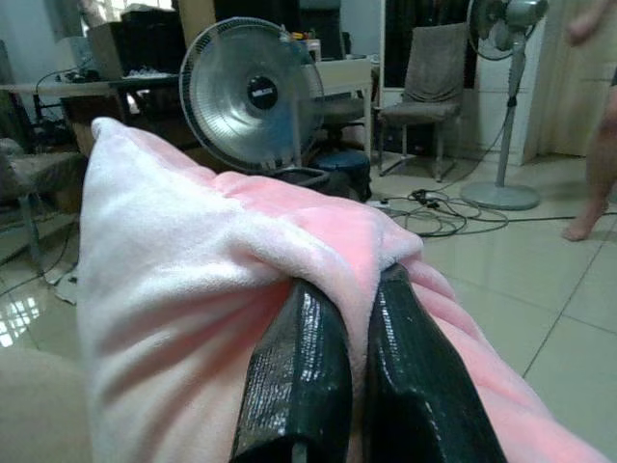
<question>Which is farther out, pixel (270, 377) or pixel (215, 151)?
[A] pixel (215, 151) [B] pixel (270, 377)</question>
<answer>[A]</answer>
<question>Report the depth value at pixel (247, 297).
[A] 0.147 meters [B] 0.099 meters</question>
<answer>[B]</answer>
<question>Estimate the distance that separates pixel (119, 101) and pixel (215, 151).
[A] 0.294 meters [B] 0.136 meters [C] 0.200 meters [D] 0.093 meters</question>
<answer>[A]</answer>
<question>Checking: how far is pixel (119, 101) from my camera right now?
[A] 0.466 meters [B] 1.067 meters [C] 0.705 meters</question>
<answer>[B]</answer>
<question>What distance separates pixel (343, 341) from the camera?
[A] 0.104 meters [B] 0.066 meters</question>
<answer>[B]</answer>
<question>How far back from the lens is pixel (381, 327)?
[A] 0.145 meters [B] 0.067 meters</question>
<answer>[B]</answer>
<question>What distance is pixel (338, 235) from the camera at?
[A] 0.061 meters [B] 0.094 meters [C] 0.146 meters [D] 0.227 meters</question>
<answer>[B]</answer>
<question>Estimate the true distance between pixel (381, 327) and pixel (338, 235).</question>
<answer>0.032 meters.</answer>
